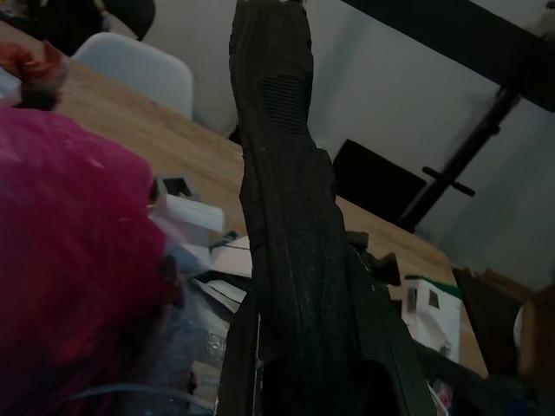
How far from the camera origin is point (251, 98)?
0.368 feet

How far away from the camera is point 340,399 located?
67 millimetres

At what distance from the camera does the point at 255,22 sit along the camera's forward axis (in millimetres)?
127

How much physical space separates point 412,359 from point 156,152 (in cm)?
57.3

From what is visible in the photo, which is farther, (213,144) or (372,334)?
(213,144)

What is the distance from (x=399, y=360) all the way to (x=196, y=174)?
54.4 cm

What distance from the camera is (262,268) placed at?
0.251 ft

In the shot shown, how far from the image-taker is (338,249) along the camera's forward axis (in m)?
0.078

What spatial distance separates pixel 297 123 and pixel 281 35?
4.2 cm

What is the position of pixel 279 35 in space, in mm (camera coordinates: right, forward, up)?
(0, 126, 61)

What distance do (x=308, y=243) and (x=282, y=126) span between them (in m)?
0.043

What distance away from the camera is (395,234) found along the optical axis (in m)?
0.713

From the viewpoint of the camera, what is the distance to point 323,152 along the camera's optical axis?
0.102 meters

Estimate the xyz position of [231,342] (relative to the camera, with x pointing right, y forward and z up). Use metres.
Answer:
(-0.010, 0.072, -0.029)

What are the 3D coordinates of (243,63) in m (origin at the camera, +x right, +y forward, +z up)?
(-0.012, 0.120, 0.048)

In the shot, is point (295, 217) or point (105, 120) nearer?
point (295, 217)

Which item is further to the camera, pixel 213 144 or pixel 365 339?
pixel 213 144

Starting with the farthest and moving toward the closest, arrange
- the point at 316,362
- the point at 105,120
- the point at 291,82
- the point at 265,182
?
the point at 105,120
the point at 291,82
the point at 265,182
the point at 316,362

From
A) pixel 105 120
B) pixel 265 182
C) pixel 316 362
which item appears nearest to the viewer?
pixel 316 362

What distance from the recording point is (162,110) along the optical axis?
711mm

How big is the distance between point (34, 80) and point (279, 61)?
0.309m

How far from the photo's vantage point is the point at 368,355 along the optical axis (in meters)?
0.066

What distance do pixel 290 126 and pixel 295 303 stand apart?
0.185ft
